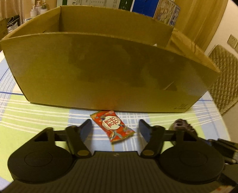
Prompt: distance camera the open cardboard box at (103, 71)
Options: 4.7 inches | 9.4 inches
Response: 4.7 inches

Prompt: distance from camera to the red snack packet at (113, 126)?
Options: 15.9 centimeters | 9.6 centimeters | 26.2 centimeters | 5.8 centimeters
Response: 15.9 centimeters

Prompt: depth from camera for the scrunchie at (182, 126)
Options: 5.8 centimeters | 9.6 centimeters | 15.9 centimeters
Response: 15.9 centimeters

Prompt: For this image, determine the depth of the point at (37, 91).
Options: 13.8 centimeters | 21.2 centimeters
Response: 13.8 centimeters

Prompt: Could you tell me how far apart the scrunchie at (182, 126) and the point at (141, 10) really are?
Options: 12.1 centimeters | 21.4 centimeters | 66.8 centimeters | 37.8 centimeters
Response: 37.8 centimeters

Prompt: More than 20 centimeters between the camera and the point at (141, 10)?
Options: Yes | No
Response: Yes

